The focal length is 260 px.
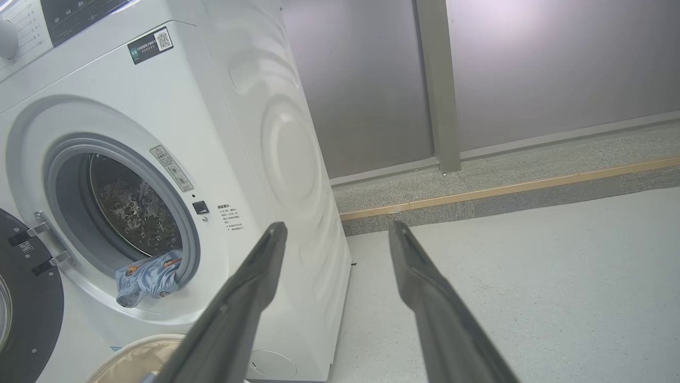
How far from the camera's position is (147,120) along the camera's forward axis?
36.6 cm

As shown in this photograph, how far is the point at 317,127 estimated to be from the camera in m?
1.348

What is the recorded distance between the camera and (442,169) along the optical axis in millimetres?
1205

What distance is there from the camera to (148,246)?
62.6cm

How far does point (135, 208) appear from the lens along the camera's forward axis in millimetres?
610

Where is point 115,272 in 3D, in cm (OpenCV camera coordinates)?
(-48.0, 17.7, 55.1)

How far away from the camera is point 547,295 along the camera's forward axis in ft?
2.074

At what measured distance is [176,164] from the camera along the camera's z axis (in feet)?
1.336

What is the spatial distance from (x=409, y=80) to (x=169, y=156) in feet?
3.656

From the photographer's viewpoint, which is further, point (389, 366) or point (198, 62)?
point (389, 366)

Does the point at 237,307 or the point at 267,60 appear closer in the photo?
the point at 237,307

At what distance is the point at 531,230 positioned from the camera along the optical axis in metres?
0.868

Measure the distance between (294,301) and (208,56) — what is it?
425 mm

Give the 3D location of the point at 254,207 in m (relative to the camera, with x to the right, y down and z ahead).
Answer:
(-0.132, 0.028, 0.414)

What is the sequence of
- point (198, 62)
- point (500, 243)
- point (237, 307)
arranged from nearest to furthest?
point (237, 307) < point (198, 62) < point (500, 243)

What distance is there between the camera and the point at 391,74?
1220 mm

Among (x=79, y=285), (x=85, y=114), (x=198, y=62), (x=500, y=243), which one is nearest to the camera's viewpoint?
(x=198, y=62)

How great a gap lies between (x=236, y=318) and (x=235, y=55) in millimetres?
457

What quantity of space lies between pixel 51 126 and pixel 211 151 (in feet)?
1.005

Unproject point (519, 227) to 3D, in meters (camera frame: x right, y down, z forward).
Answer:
(0.636, 0.131, 0.894)

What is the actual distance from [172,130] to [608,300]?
0.949 m

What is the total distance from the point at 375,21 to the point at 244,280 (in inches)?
52.49

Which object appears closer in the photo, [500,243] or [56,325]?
[56,325]
